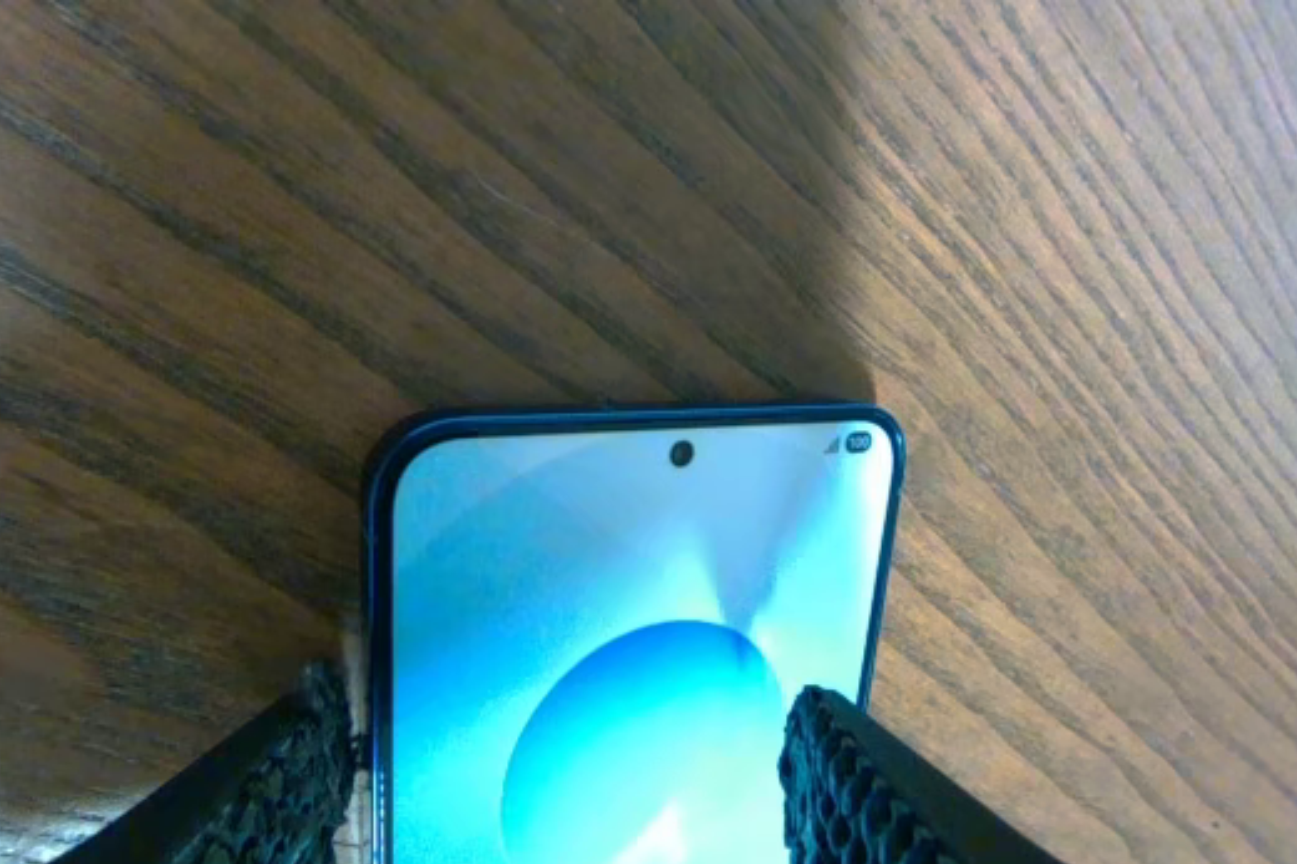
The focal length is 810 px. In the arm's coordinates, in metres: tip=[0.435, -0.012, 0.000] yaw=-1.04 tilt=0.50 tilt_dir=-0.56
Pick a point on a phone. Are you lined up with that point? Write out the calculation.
Phone: at (631, 573)
Where the gripper would land: (533, 707)
Gap right in the image ≈ 0.013 m
Gap up in the image ≈ 0.016 m
Image right, in the arm's axes = (cos(yaw), sin(yaw)) = (cos(-1.04), sin(-1.04)) = (0.506, -0.862)
Image up, in the arm's axes = (-sin(yaw), cos(yaw)) = (0.862, 0.506)
Move = gap right × image right + gap up × image up = 0.013 × (0.506, -0.862) + 0.016 × (0.862, 0.506) = (0.020, -0.003) m
Goal = tip + move = (0.435, -0.012) + (0.020, -0.003) = (0.455, -0.015) m
Length of the move = √(0.020² + (-0.003)²) = 0.02022 m
Lined up (within 0.02 m)? 0.02022 ≥ 0.02, so no
